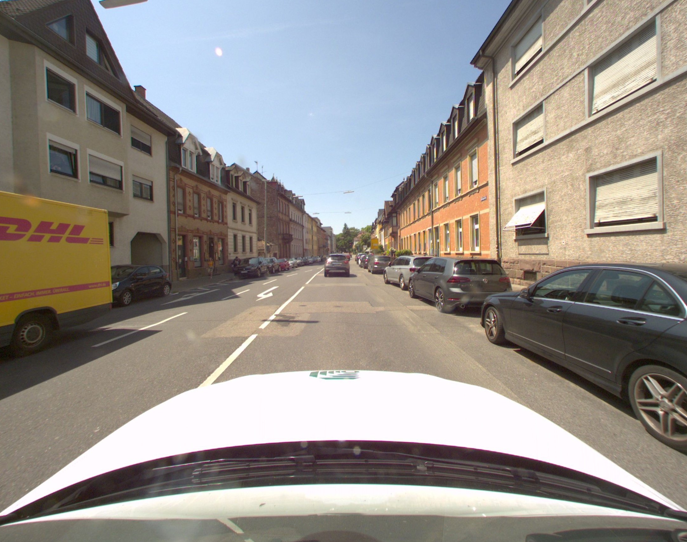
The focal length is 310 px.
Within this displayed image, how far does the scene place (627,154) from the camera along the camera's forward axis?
7.49 m

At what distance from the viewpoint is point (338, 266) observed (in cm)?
2010

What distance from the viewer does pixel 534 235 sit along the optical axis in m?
11.1

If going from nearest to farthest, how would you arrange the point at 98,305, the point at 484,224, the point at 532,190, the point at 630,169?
the point at 98,305 < the point at 630,169 < the point at 532,190 < the point at 484,224

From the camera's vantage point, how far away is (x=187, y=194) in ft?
71.2

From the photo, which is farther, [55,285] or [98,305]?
[98,305]

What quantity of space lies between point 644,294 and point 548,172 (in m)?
9.07

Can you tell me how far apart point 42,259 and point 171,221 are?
53.1ft

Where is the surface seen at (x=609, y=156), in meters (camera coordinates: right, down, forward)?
(6.74, -2.90, 7.97)

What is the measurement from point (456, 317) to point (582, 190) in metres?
5.56

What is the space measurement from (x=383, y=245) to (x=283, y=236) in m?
34.2

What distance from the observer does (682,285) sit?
2.62m

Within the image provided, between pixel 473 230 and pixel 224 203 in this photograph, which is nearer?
pixel 473 230

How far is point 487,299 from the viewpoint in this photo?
546 centimetres

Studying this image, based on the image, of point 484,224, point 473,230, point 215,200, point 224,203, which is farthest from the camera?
point 224,203

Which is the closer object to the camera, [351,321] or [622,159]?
[351,321]

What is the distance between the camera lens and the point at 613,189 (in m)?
8.10

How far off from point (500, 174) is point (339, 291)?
28.1ft

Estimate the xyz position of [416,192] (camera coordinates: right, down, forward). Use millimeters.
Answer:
(7326, -7957, 31336)

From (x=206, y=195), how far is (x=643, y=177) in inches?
1008

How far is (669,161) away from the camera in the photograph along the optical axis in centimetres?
659

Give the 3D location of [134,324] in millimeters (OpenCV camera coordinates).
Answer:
(-5076, 1264, 7231)

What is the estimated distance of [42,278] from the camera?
16.8ft
